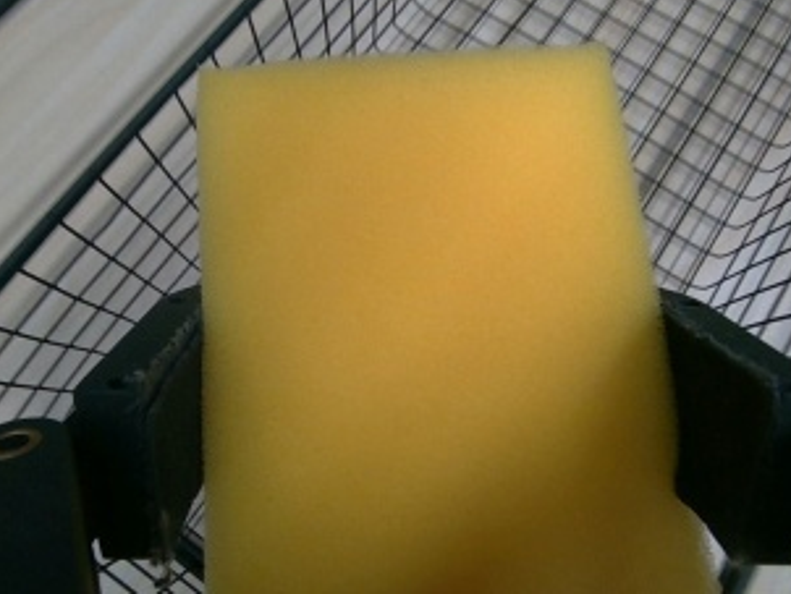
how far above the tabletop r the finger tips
Roughly 0.077 m
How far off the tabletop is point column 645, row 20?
Roughly 0.000 m
